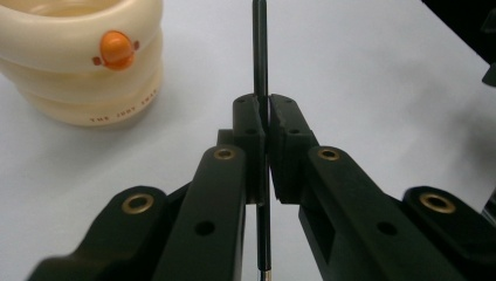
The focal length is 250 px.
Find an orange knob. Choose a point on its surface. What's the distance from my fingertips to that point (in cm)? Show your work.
Where the fingertips would meet: pixel (259, 129), depth ≈ 10.8 cm
Orange knob: pixel (116, 49), depth ≈ 13.1 cm
Forward = object depth - fingertip depth = 13.1 - 10.8 = 2.3 cm
Right of the fingertips ≈ -7.3 cm
Down from the fingertips ≈ -4.2 cm
Distance = sqrt(forward^2 + right^2 + down^2) = sqrt(2.3^2 + (-7.3)^2 + (-4.2)^2) = 8.7 cm
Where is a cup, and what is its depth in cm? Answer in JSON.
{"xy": [88, 64], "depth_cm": 13.1}
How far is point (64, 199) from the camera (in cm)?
17.5
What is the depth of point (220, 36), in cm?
27.3
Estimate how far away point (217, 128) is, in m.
0.230
